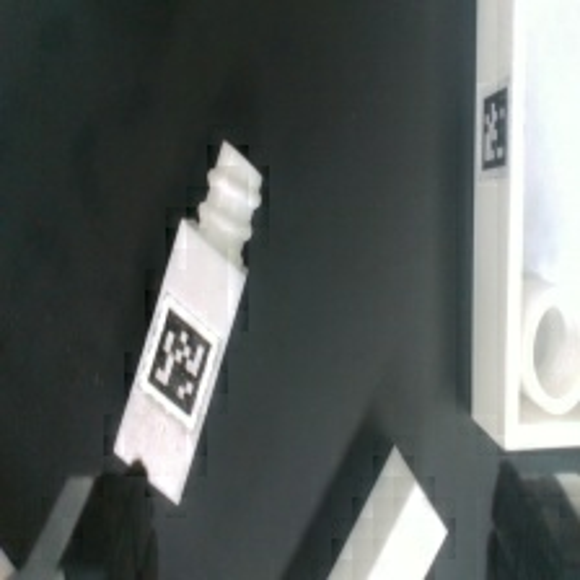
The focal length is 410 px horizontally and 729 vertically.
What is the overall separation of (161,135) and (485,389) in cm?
17.0

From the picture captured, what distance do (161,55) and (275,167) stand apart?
6.1 centimetres

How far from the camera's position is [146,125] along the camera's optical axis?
0.195m

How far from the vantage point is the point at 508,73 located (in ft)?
0.586

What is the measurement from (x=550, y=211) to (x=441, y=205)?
54 mm

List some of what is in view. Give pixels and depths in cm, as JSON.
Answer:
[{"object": "white panel", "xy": [532, 260], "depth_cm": 20.7}, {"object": "leg", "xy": [182, 350], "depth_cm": 17.1}]

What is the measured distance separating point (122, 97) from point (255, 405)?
0.104 meters

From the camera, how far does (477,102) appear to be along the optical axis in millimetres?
203

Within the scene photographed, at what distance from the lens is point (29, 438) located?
0.647ft

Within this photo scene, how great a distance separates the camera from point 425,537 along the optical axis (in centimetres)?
18.1

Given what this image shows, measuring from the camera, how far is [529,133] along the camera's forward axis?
0.668 feet

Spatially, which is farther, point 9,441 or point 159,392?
point 9,441

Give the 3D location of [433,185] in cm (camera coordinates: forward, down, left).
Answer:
(20.6, -2.8, -7.0)

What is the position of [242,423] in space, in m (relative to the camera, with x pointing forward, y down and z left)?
(0.204, 0.039, 0.026)

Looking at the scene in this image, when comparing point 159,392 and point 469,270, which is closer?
point 159,392

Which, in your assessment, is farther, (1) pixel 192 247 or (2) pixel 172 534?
(2) pixel 172 534

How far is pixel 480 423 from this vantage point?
203 millimetres

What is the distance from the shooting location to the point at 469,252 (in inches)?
8.20
